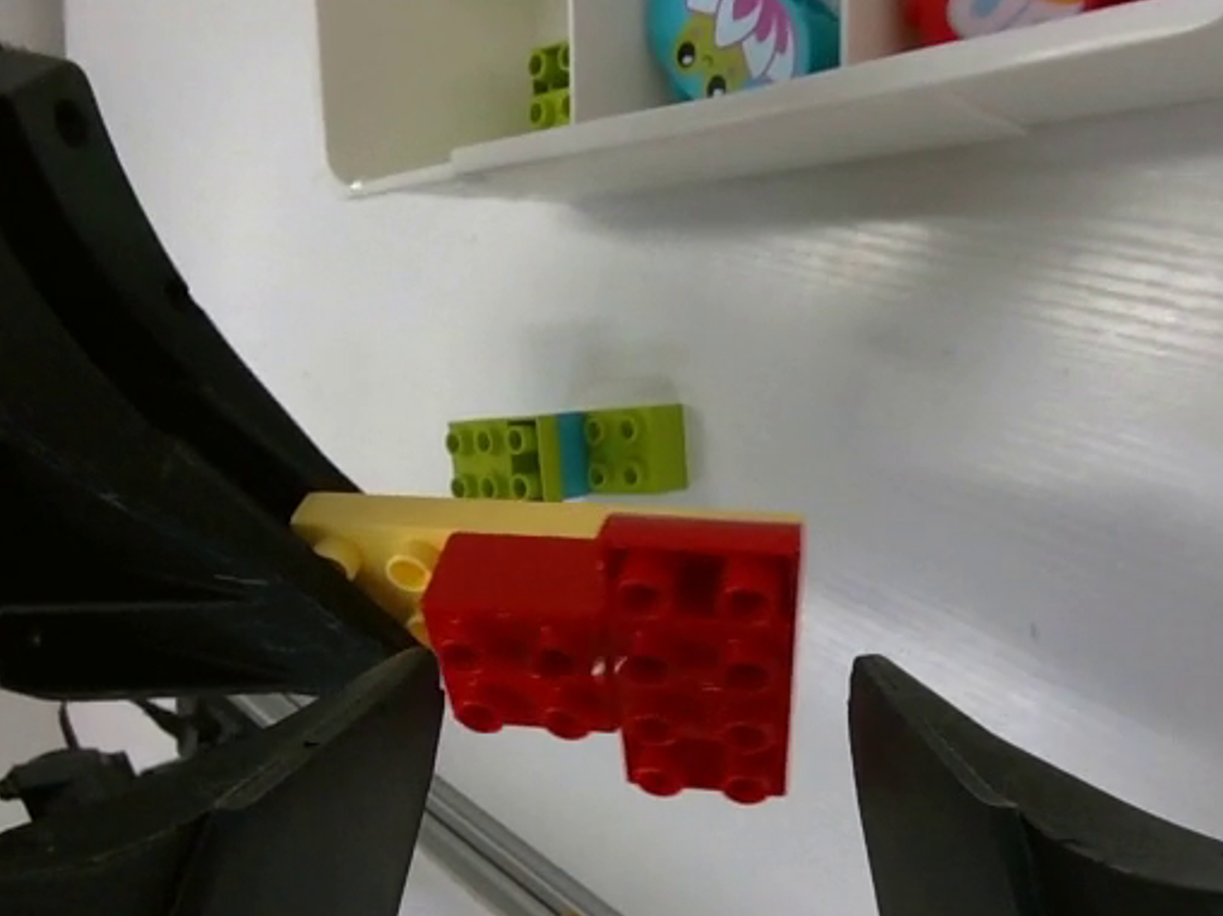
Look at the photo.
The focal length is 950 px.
<question>If a curtain were drawn across the photo starting from the left edge, would the wide white tray near 424,61 be hidden before the centre is?</question>
<answer>yes</answer>
<question>To hold on to the wide white tray near 424,61 for as long as possible while panning, which way should the camera go, right or left?</question>
<answer>left</answer>
